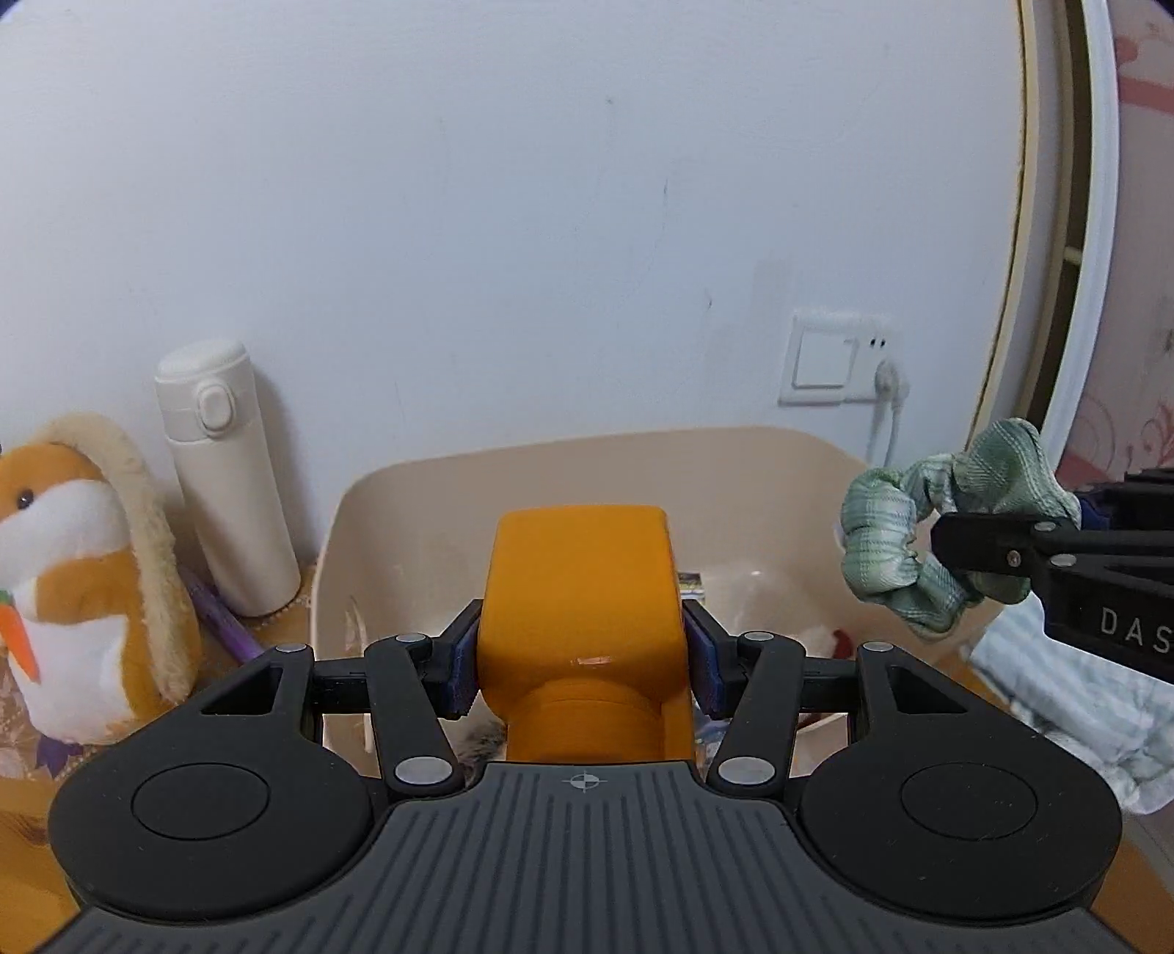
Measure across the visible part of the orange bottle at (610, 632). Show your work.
Real span: about 4.5 cm
Edge pixels: (476, 640), (684, 629)
Span in pixels = sqrt((684 - 476)^2 + (640 - 629)^2) = 208 px
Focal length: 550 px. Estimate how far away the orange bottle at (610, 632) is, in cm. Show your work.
Distance = focal length * real span / span in pixels = 550 * 4.5 / 208 = 11.9 cm
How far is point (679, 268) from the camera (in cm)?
38.2
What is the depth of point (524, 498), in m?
0.309
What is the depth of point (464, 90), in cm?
27.2
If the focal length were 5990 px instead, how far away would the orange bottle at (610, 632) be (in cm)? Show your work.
Distance = focal length * real span / span in pixels = 5990 * 4.5 / 208 = 129.6 cm
